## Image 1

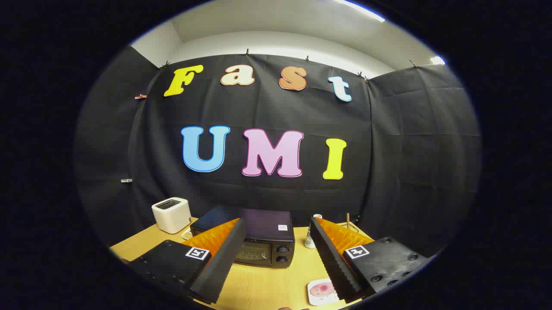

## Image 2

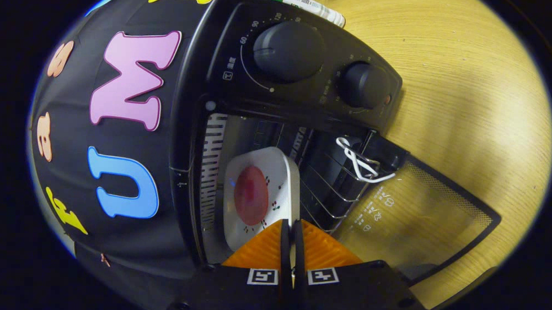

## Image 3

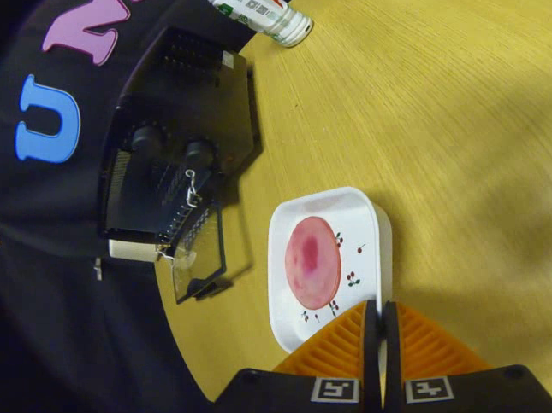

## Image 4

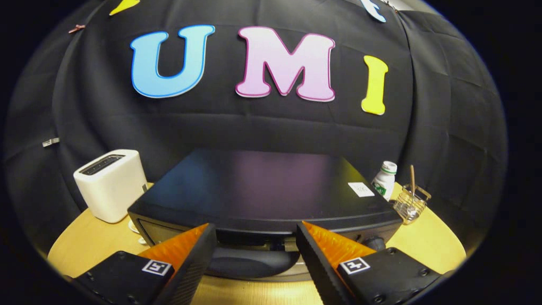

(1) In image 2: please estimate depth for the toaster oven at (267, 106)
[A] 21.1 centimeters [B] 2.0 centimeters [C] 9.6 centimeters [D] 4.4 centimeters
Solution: C
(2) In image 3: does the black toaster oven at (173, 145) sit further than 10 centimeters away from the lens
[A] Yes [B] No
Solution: A
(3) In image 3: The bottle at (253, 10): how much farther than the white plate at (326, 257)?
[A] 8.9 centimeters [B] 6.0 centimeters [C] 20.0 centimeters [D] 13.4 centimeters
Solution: A
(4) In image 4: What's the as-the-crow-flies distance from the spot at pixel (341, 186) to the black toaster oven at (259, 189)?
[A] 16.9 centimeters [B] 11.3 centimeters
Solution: B
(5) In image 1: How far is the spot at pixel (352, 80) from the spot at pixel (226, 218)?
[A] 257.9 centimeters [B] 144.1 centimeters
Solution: B
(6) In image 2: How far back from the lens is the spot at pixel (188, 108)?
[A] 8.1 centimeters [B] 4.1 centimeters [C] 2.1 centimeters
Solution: A
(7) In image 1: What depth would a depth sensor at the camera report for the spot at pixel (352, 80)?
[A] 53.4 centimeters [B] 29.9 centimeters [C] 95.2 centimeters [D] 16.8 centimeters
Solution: C
